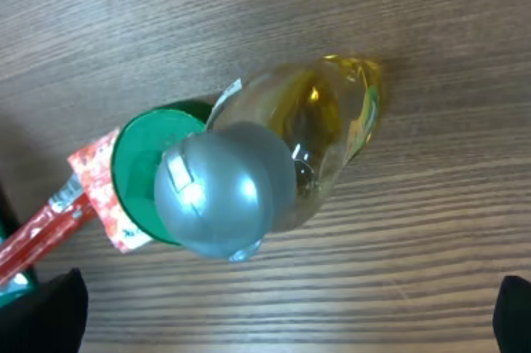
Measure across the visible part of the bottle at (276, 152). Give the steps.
True span ~ 4.6 cm
Edge pixels: (222, 98), (323, 199)
Span in pixels = sqrt((323 - 222)**2 + (199 - 98)**2) = 143 px
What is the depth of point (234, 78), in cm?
27.5
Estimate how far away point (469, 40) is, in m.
0.230
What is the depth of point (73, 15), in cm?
30.4
